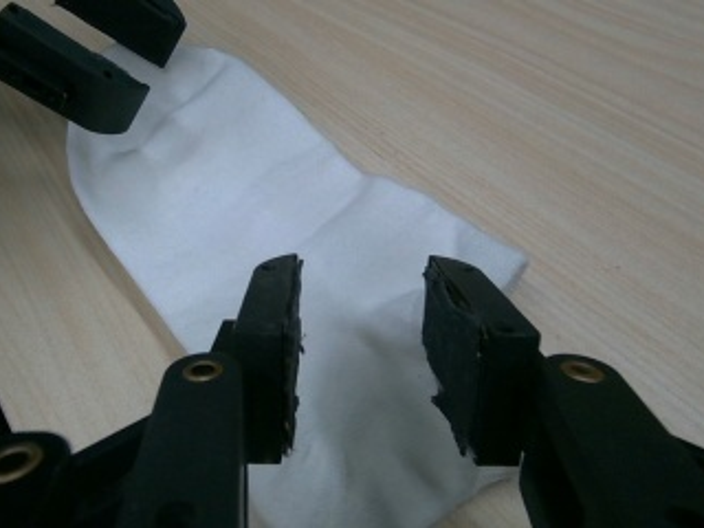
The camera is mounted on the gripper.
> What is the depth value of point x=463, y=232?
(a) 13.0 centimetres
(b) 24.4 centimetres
a
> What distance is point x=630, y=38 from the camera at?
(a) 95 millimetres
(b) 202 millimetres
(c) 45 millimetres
b
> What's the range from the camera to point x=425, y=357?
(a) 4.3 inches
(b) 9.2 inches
a
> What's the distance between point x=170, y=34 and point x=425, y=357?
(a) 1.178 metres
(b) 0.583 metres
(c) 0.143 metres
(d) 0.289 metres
c
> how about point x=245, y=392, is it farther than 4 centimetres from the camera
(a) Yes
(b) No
a
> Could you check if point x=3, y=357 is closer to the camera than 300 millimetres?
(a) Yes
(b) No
a
